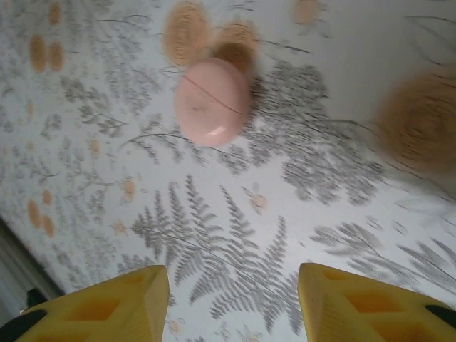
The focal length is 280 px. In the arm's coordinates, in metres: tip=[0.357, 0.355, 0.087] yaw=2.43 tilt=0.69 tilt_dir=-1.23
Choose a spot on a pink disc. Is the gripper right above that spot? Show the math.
Pink disc: at (212, 95)
Where the gripper would land: (307, 223)
Error right in the image ≈ -0.045 m
Error up in the image ≈ 0.069 m
Image right, in the arm's axes = (cos(yaw), sin(yaw)) = (cos(2.43), sin(2.43)) = (-0.757, 0.653)
Image up, in the arm's axes = (-sin(yaw), cos(yaw)) = (-0.653, -0.757)
Move = error right * image right + error up * image up = -0.045 * (-0.757, 0.653) + 0.069 * (-0.653, -0.757) = (-0.011, -0.082) m
Target = tip + move = (0.357, 0.355) + (-0.011, -0.082) = (0.346, 0.273) m
Length of the move = sqrt((-0.011)^2 + (-0.082)^2) = 0.083 m
Lined up (within 0.02 m)? 0.083 >= 0.02, so no
